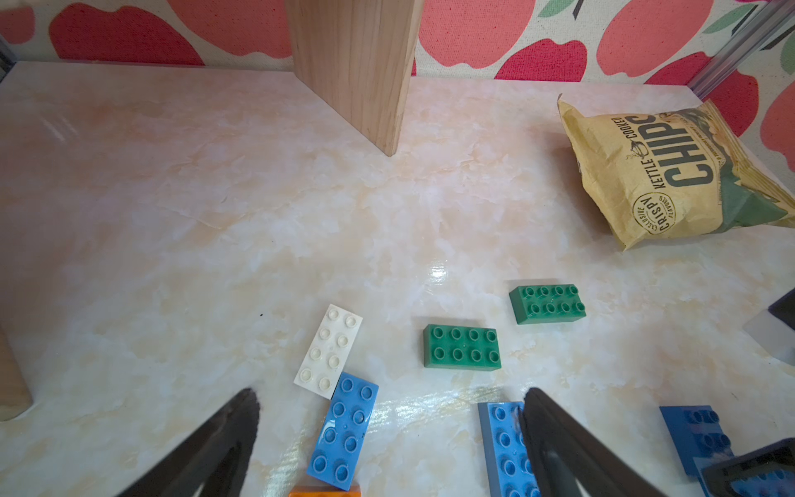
Prompt: Copying the photo's arrangement of the blue brick at (694, 421) and the mid-blue brick at (335, 456) onto a shelf, which side would the blue brick at (694, 421) occupy, right or left?
Response: right

Prompt: Which way should the wrist camera pan, right or left, to push the blue brick at (694, 421) out of the image soonest?
Response: left

